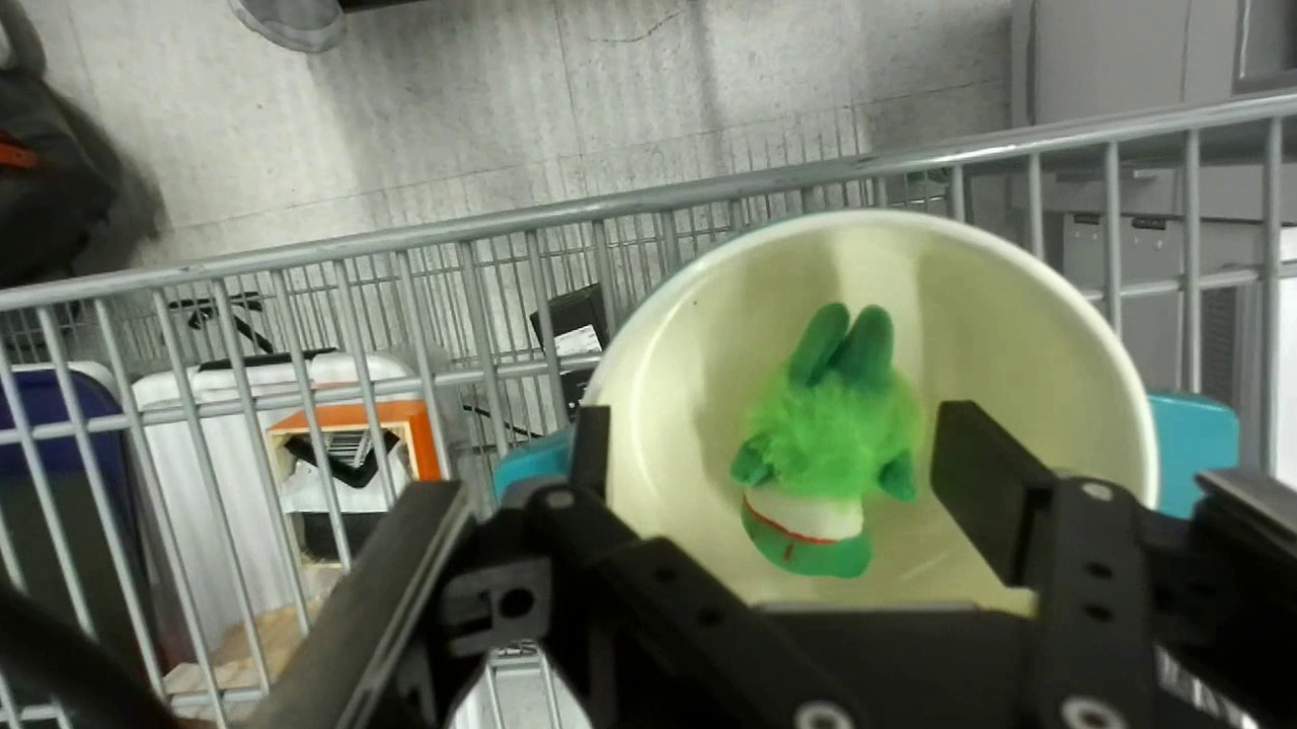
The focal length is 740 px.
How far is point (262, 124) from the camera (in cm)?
98.0
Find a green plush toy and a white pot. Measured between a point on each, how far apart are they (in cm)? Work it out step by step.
Green plush toy: pixel (837, 435), depth ≈ 18.9 cm
White pot: pixel (1012, 303), depth ≈ 17.5 cm
Offset in the image plane ≈ 5.0 cm
Depth offset = 18.9 - 17.5 = 1.4 cm
Total distance = sqrt(offset in the image plane^2 + depth offset^2) = sqrt(5.0^2 + 1.4^2) = 5.2 cm
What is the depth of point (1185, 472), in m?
0.170
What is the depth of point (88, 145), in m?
1.004
